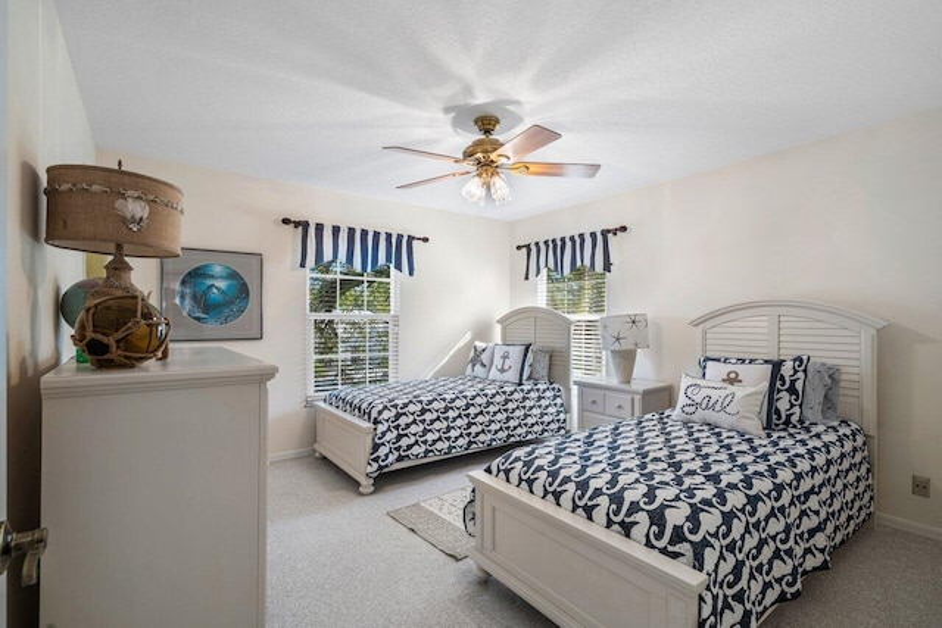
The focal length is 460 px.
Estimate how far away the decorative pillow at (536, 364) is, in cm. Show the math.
Edge pixels: (537, 346), (537, 382)
True size ≈ 35.4 cm
Size in pixels = 382 − 346 = 36 px
Depth = focal length × true size / size in pixels = 460 × 35.4 / 36 = 452.3 cm
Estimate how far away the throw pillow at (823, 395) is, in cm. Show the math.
Edge pixels: (822, 362), (818, 423)
True size ≈ 37.8 cm
Size in pixels = √((822 − 818)² + (423 − 362)²) = 61 px
Depth = focal length × true size / size in pixels = 460 × 37.8 / 61 = 285.0 cm
